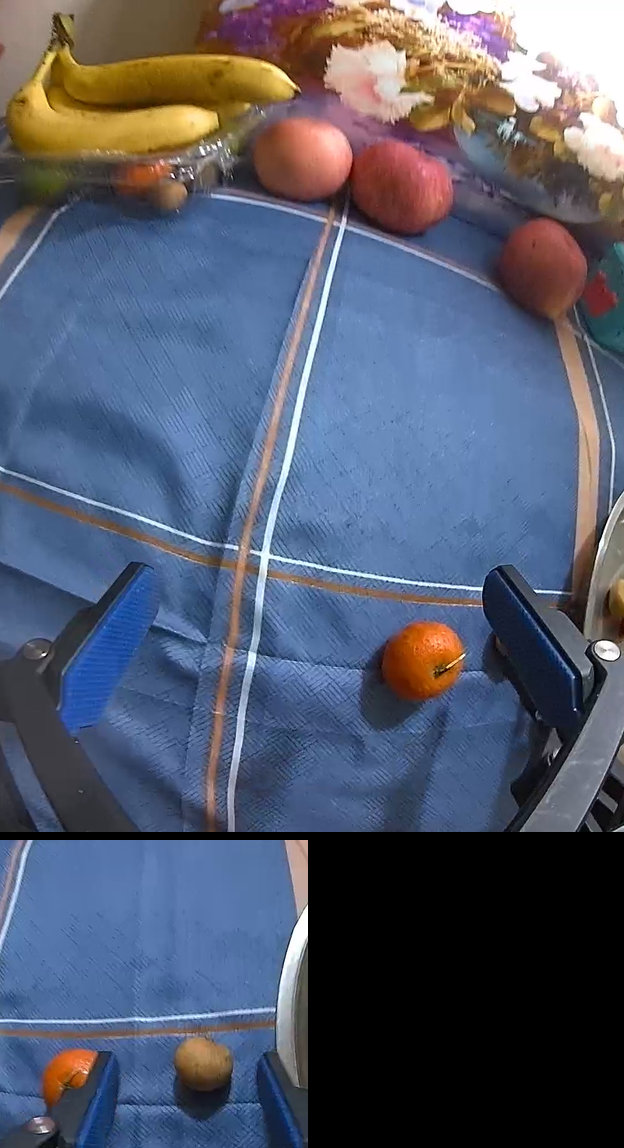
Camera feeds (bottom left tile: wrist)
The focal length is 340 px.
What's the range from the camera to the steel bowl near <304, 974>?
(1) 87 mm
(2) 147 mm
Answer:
2
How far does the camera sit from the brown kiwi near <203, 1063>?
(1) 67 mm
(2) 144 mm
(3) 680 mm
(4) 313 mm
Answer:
2
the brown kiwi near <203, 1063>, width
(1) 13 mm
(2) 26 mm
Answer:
2
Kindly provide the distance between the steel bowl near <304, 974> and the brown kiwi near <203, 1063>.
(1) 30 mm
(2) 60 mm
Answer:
2
